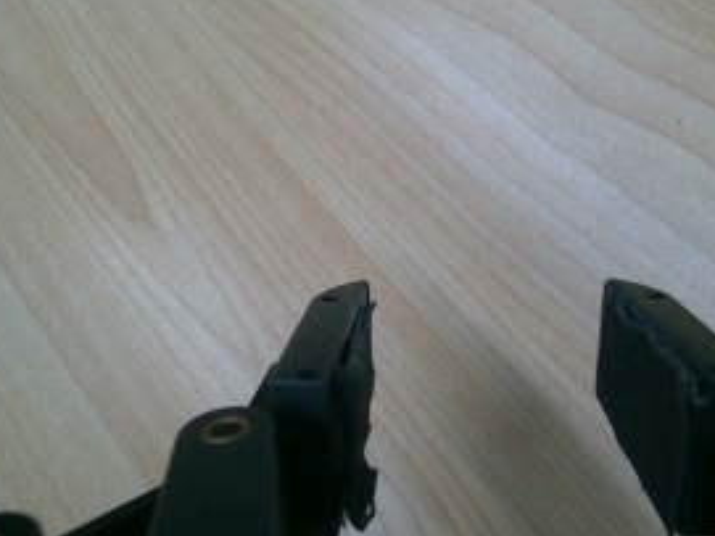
Q1. Of the two, the spot at pixel (703, 188) and the spot at pixel (346, 128), which one is farther back? Tell me briefly.
A1. The spot at pixel (346, 128).

Q2. The spot at pixel (27, 347) is how far from the camera in mm? Tell me briefly.
A2. That's 162 mm.

Q3. Who is nearer to the camera, the spot at pixel (273, 249) or the spot at pixel (22, 72)? Tell me briefly.
A3. The spot at pixel (273, 249), it seems.

